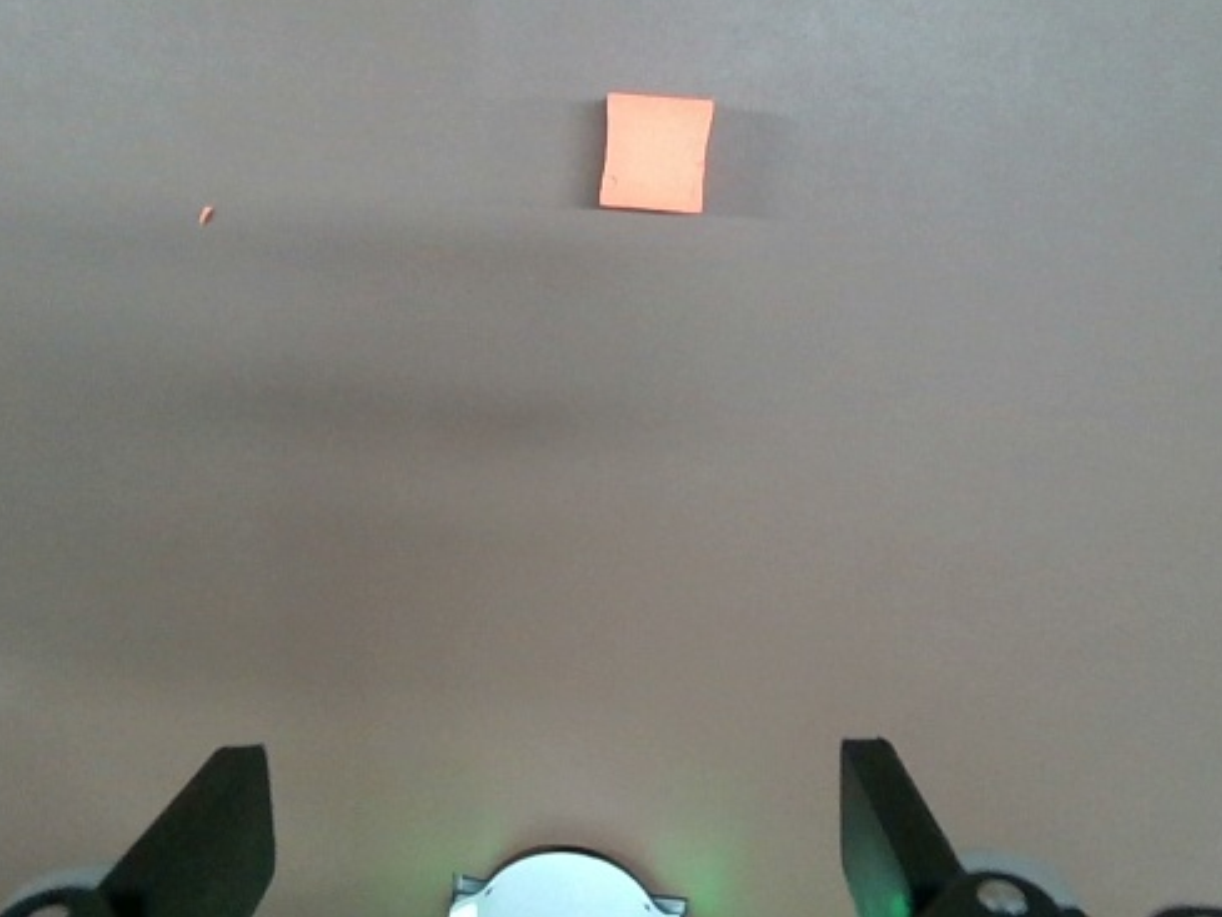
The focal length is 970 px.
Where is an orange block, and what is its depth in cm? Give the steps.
Pixel: (655, 131)
Edge pixels: (652, 211), (661, 99)
Size in pixels = sqrt((661 - 652)^2 + (211 - 99)^2) = 112 px
True size: about 6.2 cm
Depth = focal length * true size / size in pixels = 970 * 6.2 / 112 = 53.7 cm
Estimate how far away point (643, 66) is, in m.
0.59
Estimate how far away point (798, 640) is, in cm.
70.0
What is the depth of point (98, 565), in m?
0.72
